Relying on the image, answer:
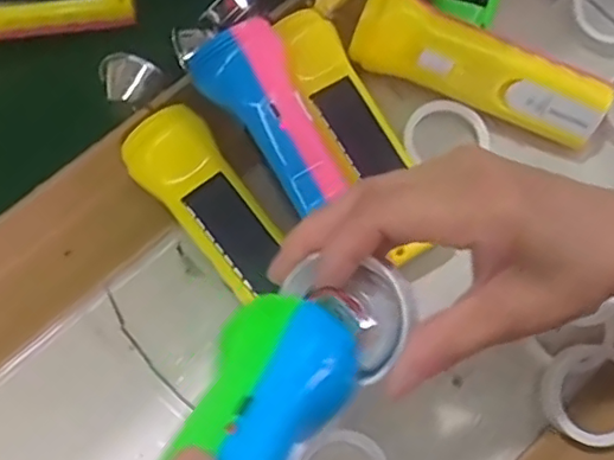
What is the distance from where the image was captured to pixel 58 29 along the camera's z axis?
1.471 feet

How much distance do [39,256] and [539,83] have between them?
1.017 ft

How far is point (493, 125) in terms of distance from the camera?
42.6cm

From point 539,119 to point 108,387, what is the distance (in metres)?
0.299

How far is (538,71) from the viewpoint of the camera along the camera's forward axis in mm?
394

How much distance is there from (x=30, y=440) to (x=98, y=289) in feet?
0.297

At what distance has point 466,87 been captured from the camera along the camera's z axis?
0.416 meters

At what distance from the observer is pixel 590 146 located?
42.0 cm

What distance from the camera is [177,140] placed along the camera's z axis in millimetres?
383

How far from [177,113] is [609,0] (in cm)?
27.6

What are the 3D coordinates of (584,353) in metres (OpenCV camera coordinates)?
(0.152, 0.068, 0.372)

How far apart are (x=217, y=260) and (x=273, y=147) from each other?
2.71 inches

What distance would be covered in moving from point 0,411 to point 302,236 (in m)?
0.233

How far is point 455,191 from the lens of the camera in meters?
0.232

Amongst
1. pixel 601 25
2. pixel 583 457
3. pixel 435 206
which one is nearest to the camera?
pixel 435 206

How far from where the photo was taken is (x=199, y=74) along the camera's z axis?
369 mm

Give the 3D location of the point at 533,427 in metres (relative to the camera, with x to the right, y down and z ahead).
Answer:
(0.127, 0.111, 0.380)

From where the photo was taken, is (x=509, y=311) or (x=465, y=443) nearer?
(x=509, y=311)

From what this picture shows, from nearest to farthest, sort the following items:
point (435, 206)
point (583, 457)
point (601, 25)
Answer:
1. point (435, 206)
2. point (583, 457)
3. point (601, 25)

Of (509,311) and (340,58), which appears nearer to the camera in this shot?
(509,311)

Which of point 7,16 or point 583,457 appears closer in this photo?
point 583,457

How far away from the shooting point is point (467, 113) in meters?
0.424

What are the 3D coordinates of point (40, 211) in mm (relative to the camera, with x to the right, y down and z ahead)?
(-153, -11, 397)
